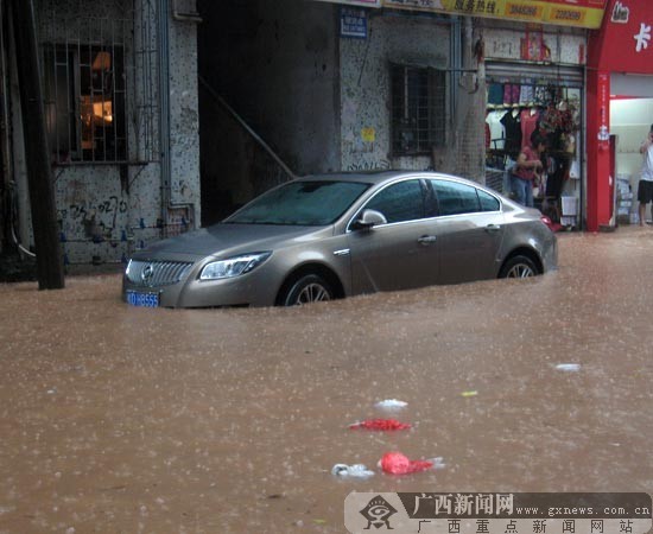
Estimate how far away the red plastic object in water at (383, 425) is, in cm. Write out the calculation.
Edge pixels: (349, 425), (409, 425)
True size ≈ 31.9 cm
Apparent size = 409 - 349 = 60 px
Focal length ≈ 1160 px
Distance from the camera = focal length · true size / apparent size = 1160 · 31.9 / 60 = 616.7 cm
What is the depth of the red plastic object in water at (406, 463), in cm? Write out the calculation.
Edge pixels: (379, 463), (433, 463)
True size ≈ 25.4 cm
Apparent size = 433 - 379 = 54 px
Distance from the camera = focal length · true size / apparent size = 1160 · 25.4 / 54 = 545.6 cm
